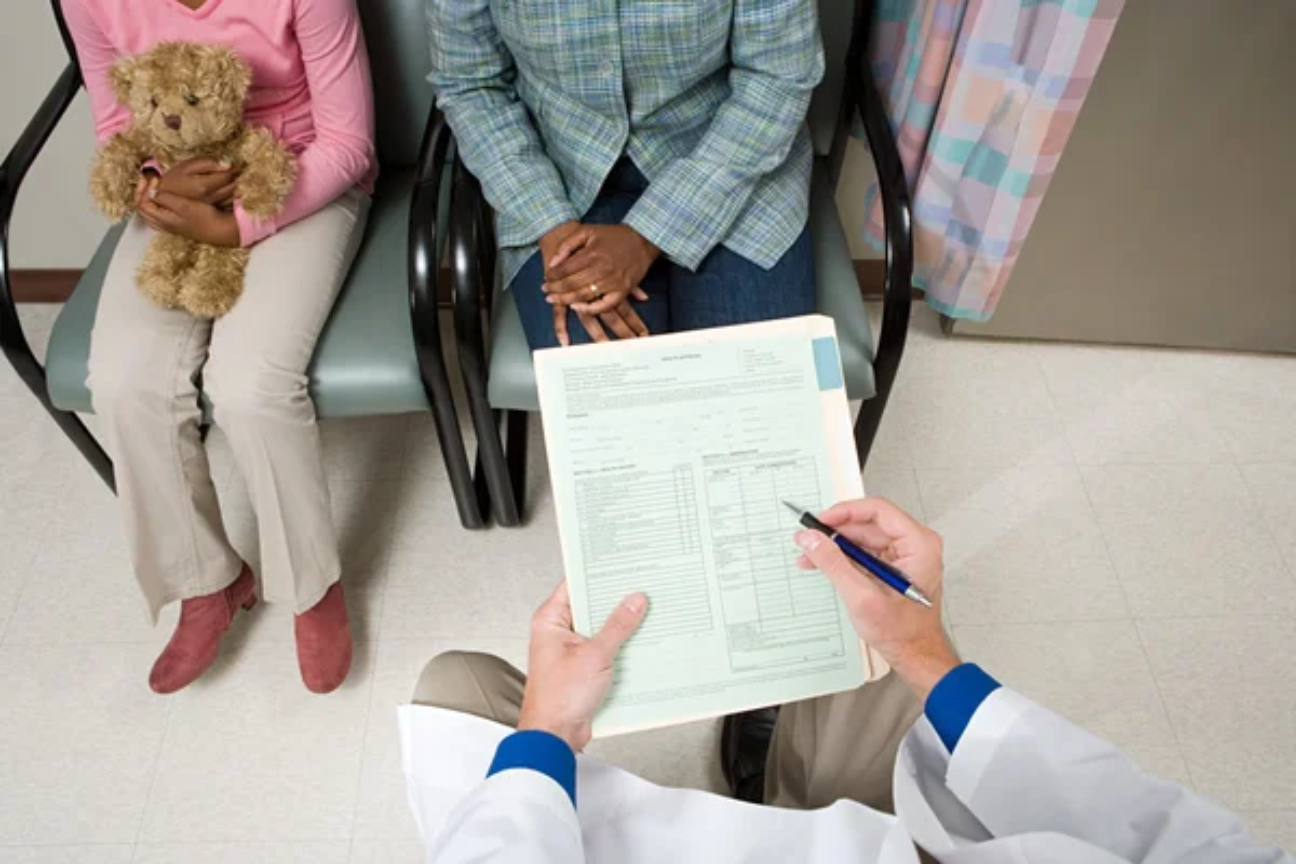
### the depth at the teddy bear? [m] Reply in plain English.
I'd say 1.27 m.

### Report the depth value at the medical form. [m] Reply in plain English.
Maybe 1.04 m.

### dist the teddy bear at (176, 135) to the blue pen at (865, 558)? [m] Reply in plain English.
Around 0.77 m, point to point.

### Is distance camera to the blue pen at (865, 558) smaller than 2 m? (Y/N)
Y

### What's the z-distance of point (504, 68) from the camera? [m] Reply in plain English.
Its depth is about 1.35 m.

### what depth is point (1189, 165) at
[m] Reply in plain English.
Approximately 1.61 m.

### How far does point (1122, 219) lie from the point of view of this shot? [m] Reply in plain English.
About 1.69 m.

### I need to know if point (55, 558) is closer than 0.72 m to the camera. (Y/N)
N

